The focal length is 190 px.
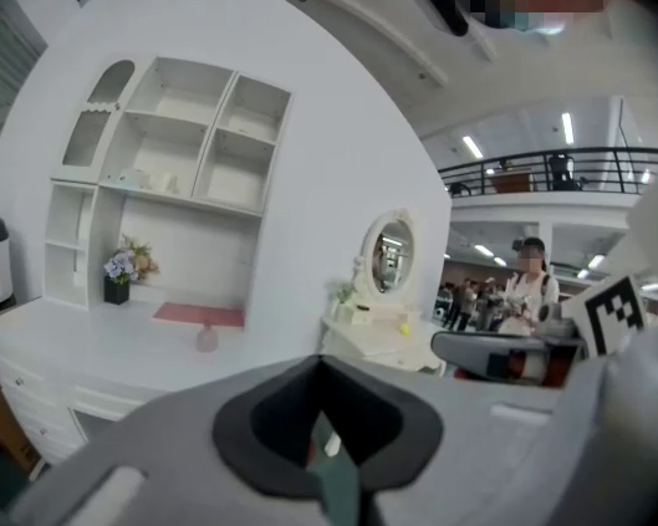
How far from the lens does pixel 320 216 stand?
42.66 inches

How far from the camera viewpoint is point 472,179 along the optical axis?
3422 mm

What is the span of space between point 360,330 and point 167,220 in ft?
3.851

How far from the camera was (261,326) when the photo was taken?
0.983 metres

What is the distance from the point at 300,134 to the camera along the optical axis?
37.27 inches

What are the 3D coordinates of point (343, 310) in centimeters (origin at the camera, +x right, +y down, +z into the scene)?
(9.2, 28.3, 110.4)

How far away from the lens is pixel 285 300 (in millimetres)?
1040

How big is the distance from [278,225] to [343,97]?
1025mm

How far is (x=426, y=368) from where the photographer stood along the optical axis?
1.203 meters

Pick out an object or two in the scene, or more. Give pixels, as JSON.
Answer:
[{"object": "desk", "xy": [95, 346]}]

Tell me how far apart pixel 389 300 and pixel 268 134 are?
4.508ft

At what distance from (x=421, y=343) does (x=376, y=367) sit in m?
1.195

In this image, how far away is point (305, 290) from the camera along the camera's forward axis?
1099 millimetres

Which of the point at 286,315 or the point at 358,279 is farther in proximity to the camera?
the point at 358,279

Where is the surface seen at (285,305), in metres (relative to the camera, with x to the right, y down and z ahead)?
(-0.248, 0.245, 1.042)

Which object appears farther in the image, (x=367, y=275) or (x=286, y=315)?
(x=367, y=275)

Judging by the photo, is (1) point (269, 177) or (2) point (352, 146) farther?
(2) point (352, 146)

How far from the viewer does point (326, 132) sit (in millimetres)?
1026
